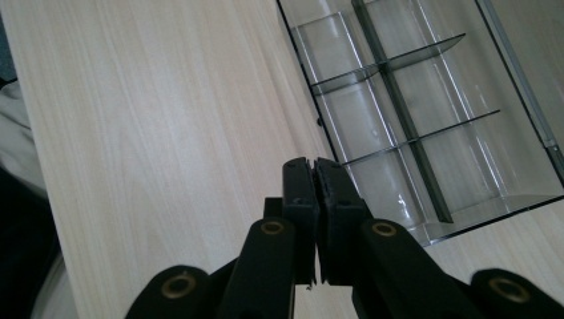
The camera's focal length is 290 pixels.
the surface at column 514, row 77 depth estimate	18.0 cm
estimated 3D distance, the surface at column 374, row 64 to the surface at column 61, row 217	26.4 cm
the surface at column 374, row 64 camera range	20.8 cm
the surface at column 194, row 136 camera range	22.7 cm
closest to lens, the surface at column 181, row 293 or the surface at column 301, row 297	the surface at column 181, row 293
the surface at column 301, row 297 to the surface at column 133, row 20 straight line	25.9 cm
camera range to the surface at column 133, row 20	24.0 cm
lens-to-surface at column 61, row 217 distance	22.3 cm
